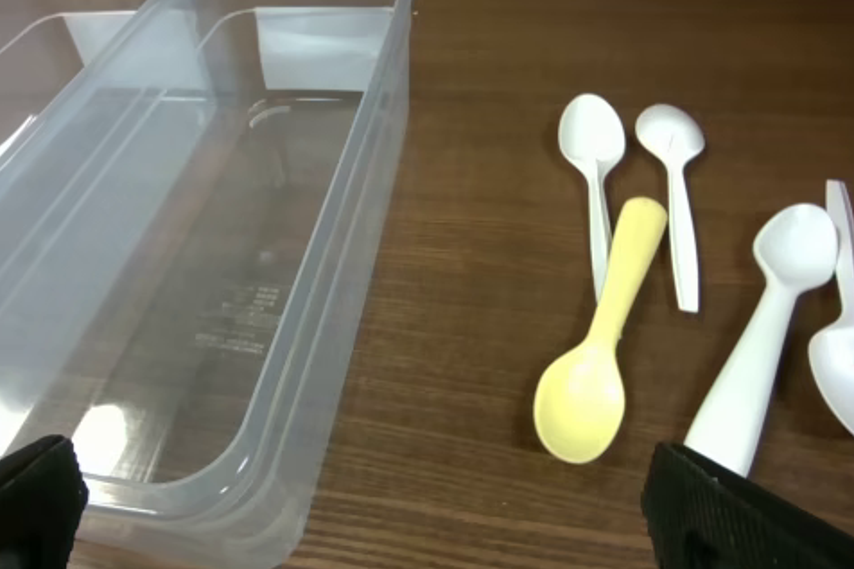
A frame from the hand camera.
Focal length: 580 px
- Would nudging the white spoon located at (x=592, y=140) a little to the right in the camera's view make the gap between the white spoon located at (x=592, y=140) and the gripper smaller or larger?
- larger
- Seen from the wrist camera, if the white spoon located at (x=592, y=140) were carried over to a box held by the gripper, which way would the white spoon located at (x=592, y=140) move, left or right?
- left
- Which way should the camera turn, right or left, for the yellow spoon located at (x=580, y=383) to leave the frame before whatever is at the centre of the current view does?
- left
